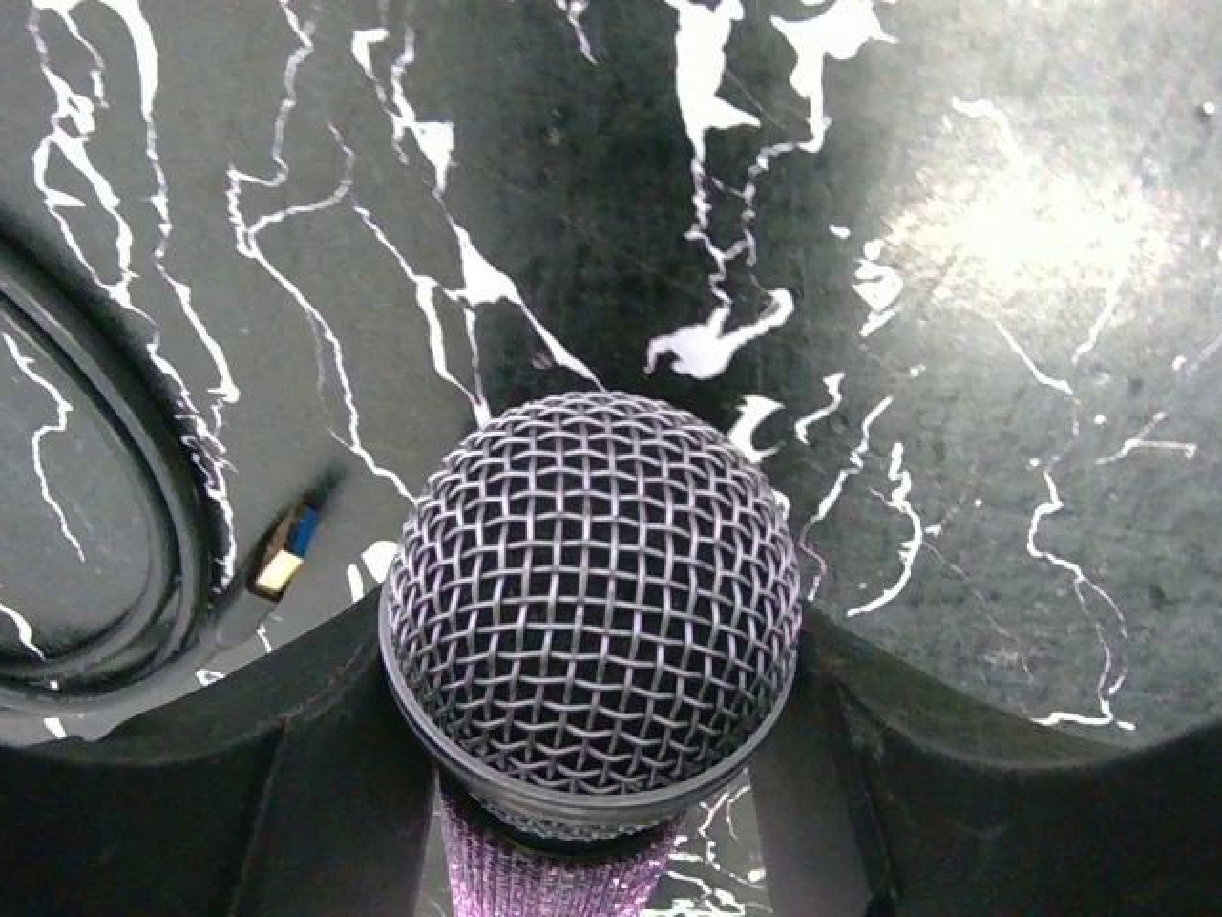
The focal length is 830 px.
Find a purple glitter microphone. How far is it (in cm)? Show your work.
Position in the image: (589, 612)
Endpoints: (382, 655), (795, 655)
Apparent size = 795 − 382 = 413 px
Real size ≈ 4.8 cm
Depth = focal length × real size ÷ apparent size = 830 × 4.8 ÷ 413 = 9.6 cm
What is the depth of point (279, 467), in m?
0.15
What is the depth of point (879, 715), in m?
0.08
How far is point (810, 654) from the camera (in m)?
0.10
